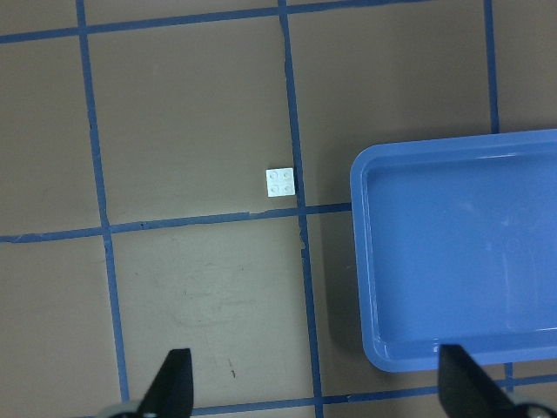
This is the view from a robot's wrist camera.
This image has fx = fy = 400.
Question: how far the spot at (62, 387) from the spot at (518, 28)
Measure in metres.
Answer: About 0.711 m

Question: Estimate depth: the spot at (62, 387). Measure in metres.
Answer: About 0.505 m

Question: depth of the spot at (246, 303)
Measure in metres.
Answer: About 0.498 m

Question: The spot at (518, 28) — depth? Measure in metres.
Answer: About 0.480 m

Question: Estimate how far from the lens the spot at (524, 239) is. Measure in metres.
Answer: About 0.490 m

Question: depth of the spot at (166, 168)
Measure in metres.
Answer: About 0.491 m

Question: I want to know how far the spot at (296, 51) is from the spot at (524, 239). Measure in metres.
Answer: About 0.358 m

